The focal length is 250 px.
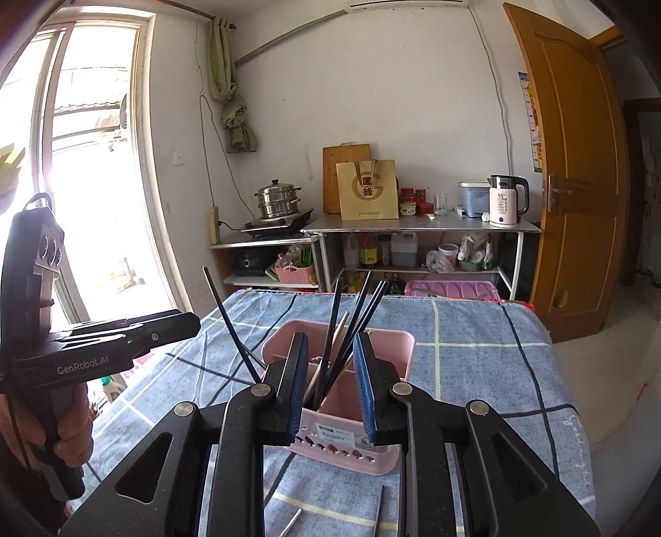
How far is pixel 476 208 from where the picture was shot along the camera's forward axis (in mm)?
1163

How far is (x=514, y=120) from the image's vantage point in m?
1.01

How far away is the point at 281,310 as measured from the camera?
585 millimetres

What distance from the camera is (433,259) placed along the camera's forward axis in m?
1.42

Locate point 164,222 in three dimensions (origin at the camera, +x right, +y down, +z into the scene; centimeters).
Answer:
(-90.2, -30.2, 116.2)

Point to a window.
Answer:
[94, 185]

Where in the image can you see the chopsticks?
(329, 334)

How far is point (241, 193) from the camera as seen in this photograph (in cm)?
169.5

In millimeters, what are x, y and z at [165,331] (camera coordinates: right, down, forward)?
(-108, 35, 140)

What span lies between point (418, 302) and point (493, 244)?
110.2 centimetres

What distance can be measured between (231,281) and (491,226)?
4.993ft

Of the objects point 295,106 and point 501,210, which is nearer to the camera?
point 501,210

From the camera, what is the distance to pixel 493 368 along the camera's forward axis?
321mm

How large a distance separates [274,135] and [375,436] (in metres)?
1.85

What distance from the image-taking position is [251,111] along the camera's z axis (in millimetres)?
1503

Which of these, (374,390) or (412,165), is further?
(412,165)

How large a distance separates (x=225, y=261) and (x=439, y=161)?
1.49m

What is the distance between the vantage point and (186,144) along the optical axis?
1.19m

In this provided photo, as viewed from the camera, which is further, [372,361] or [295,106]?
[295,106]
